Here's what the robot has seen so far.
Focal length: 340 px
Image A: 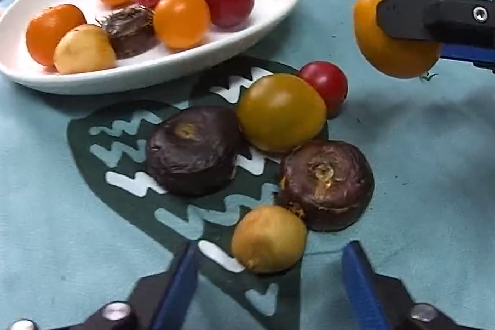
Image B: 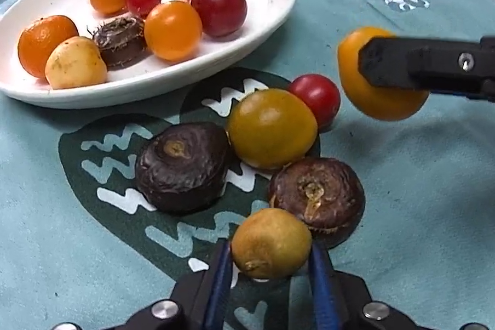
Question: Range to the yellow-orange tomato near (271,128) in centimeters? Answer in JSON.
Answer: {"value_cm": 14.8}

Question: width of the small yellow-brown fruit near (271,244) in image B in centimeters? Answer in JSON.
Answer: {"value_cm": 2.7}

